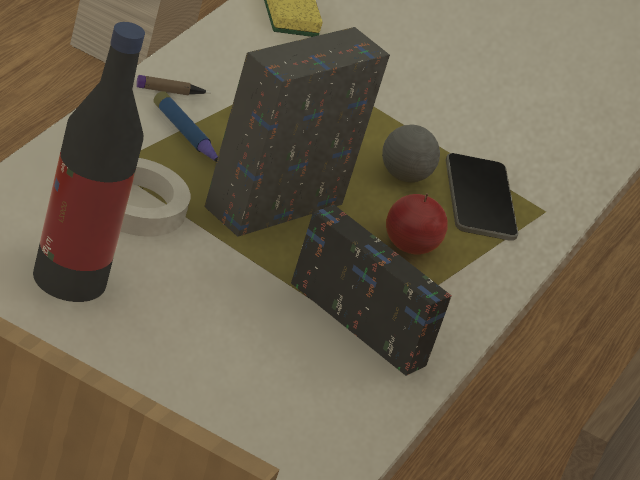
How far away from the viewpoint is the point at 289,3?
283.7 cm

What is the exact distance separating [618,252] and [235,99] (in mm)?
1542

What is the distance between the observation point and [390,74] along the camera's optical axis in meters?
2.807

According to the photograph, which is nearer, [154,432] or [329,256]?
[154,432]

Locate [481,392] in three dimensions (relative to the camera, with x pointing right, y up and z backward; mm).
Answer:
(243, -229, -3388)

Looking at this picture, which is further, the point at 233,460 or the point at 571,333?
the point at 571,333

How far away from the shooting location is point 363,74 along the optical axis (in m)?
2.416

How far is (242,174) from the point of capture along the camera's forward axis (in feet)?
7.897

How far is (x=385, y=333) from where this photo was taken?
91.23 inches

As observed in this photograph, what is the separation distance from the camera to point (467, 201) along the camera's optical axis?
2598 mm

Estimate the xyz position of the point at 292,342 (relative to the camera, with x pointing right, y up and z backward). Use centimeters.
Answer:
(-2.8, -10.5, -231.3)

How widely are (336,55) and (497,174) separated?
34.9 cm

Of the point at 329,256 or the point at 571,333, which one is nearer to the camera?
the point at 329,256

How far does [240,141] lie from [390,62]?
48.2cm

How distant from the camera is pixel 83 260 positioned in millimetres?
2245

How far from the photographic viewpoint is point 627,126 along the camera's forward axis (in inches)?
112.34

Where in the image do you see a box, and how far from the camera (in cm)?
(295, 129), 239.1 cm

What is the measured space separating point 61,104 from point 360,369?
1543 millimetres
